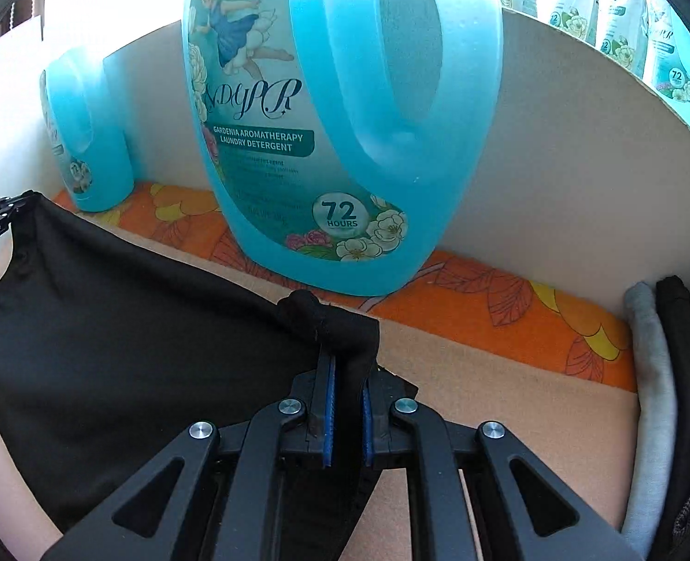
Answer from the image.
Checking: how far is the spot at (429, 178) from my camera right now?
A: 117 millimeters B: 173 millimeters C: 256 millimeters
A: 117 millimeters
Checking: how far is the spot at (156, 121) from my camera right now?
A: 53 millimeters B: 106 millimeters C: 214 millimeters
C: 214 millimeters
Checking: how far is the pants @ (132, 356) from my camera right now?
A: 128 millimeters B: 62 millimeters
A: 128 millimeters
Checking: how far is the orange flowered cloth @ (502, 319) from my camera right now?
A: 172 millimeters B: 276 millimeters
A: 172 millimeters
